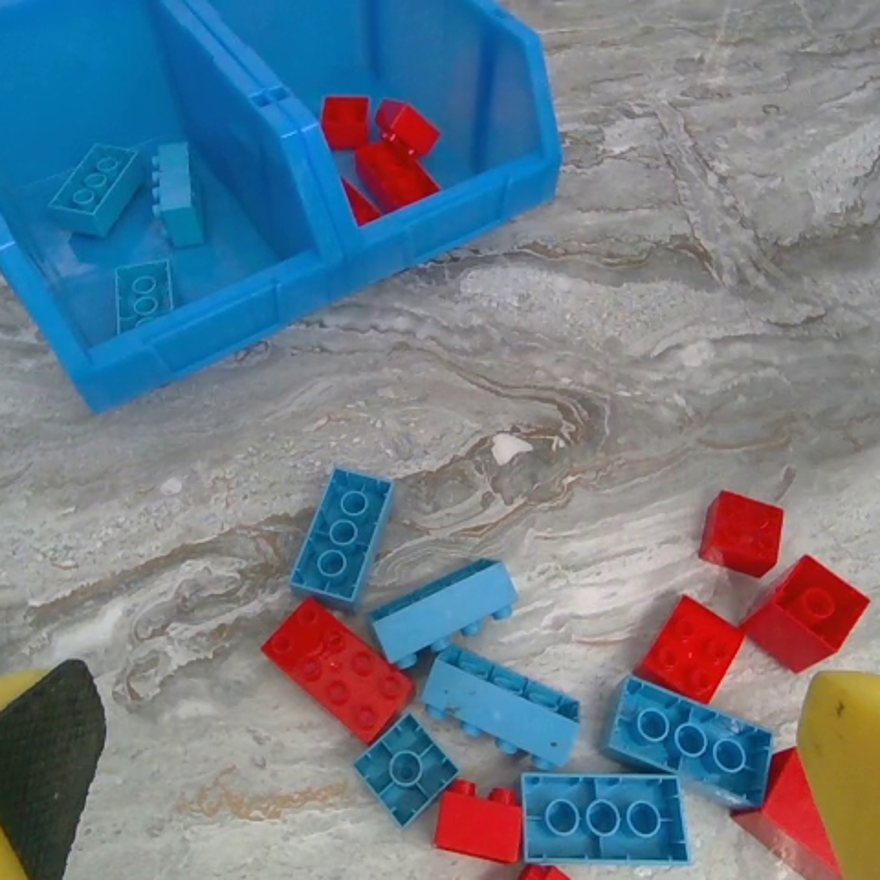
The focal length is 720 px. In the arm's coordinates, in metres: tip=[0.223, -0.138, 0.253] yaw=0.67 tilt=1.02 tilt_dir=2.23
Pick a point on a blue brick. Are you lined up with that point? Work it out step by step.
Blue brick: at (501, 704)
Where the gripper would land, going straight down: (438, 839)
Offset right in the picture ≈ 0.026 m
Offset up in the picture ≈ 0.049 m
Picture right, in the arm's axes = (cos(yaw), sin(yaw)) = (cos(0.67), sin(0.67)) = (0.784, 0.621)
Picture up, in the arm's axes = (-sin(yaw), cos(yaw)) = (-0.621, 0.784)
Move = offset right × picture right + offset up × picture up = 0.026 × (0.784, 0.621) + 0.049 × (-0.621, 0.784) = (-0.010, 0.055) m
Goal = tip + move = (0.223, -0.138) + (-0.010, 0.055) = (0.213, -0.083) m
Length of the move = √((-0.010)² + 0.055²) = 0.056 m
Lined up (within 0.02 m)? 0.056 ≥ 0.02, so no
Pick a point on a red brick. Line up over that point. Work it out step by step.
Red brick: at (334, 666)
Where the gripper would land, going straight down: (438, 839)
Offset right in the picture ≈ -0.045 m
Offset up in the picture ≈ 0.067 m
Picture right, in the arm's axes = (cos(yaw), sin(yaw)) = (cos(0.67), sin(0.67)) = (0.784, 0.621)
Picture up, in the arm's axes = (-sin(yaw), cos(yaw)) = (-0.621, 0.784)
Move = offset right × picture right + offset up × picture up = -0.045 × (0.784, 0.621) + 0.067 × (-0.621, 0.784) = (-0.077, 0.025) m
Goal = tip + move = (0.223, -0.138) + (-0.077, 0.025) = (0.146, -0.113) m
Length of the move = √((-0.077)² + 0.025²) = 0.081 m
Lined up already (within 0.02 m)? 0.081 ≥ 0.02, so no
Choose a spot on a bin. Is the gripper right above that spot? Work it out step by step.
Bin: at (286, 165)
Where the gripper would land, going straight down: (438, 839)
Offset right in the picture ≈ -0.075 m
Offset up in the picture ≈ 0.292 m
Picture right, in the arm's axes = (cos(yaw), sin(yaw)) = (cos(0.67), sin(0.67)) = (0.784, 0.621)
Picture up, in the arm's axes = (-sin(yaw), cos(yaw)) = (-0.621, 0.784)
Move = offset right × picture right + offset up × picture up = -0.075 × (0.784, 0.621) + 0.292 × (-0.621, 0.784) = (-0.240, 0.182) m
Goal = tip + move = (0.223, -0.138) + (-0.240, 0.182) = (-0.017, 0.044) m
Length of the move = √((-0.240)² + 0.182²) = 0.301 m
Lined up (within 0.02 m)? 0.301 ≥ 0.02, so no
